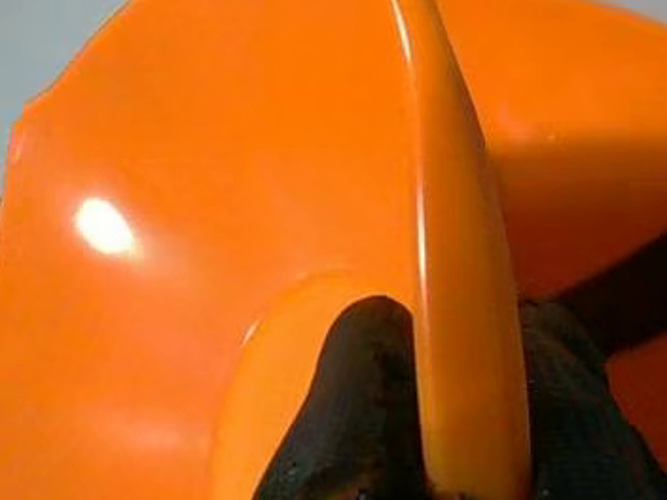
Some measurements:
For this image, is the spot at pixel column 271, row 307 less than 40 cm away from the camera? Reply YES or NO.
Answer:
YES
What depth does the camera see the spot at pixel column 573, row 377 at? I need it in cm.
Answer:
The camera is 6.8 cm from the spot at pixel column 573, row 377.
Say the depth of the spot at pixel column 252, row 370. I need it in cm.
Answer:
It's about 18.6 cm away.
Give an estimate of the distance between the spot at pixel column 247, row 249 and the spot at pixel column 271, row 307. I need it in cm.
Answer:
About 1.6 cm, straight-line.
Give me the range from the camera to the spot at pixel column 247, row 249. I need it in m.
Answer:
I'd say 0.181 m.
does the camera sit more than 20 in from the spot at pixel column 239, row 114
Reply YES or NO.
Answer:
NO
